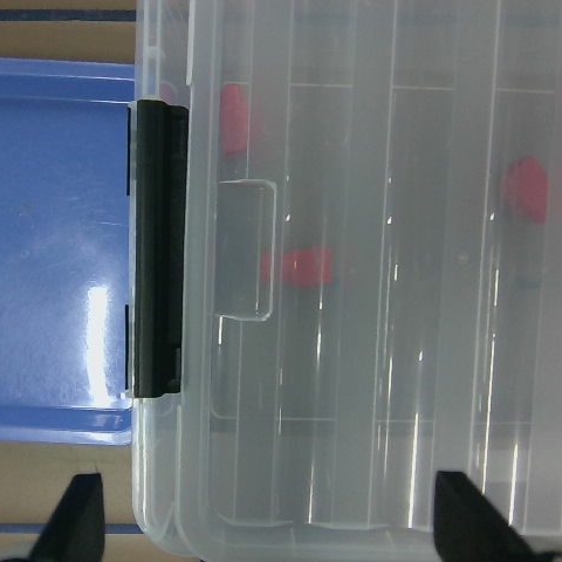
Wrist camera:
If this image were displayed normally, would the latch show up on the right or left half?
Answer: left
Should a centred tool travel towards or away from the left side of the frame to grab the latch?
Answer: towards
